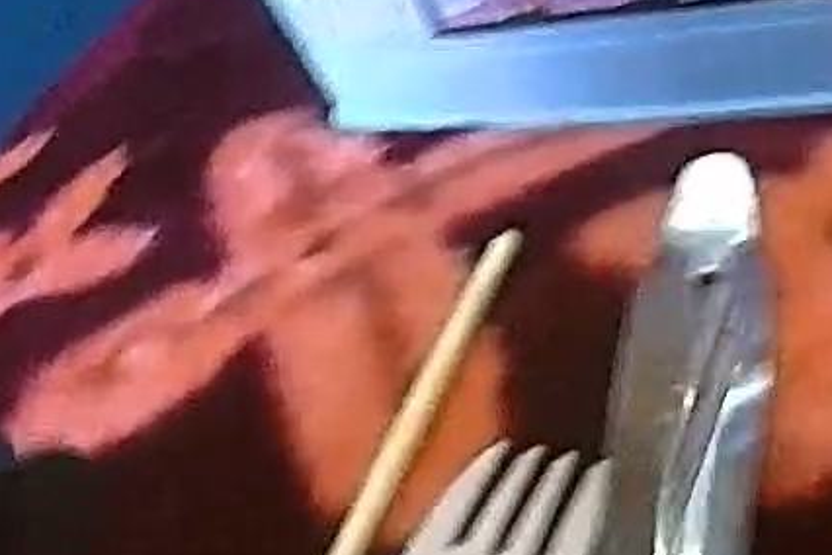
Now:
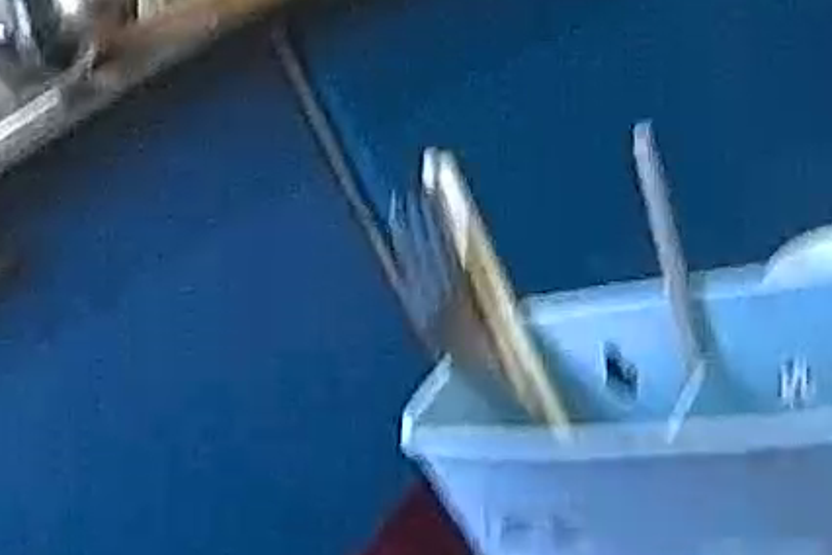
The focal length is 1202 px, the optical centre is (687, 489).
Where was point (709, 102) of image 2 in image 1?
out of view
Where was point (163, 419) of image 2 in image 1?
out of view
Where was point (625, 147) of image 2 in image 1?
out of view
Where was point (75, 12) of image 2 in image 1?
out of view
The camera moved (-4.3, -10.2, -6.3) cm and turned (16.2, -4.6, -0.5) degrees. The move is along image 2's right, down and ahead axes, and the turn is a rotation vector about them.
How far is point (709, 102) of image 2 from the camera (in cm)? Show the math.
Same point in image 1: out of view, so can't triangulate
Depth ≈ 89.5 cm
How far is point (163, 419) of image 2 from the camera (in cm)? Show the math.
Same point in image 1: out of view, so can't triangulate
Depth ≈ 70.3 cm
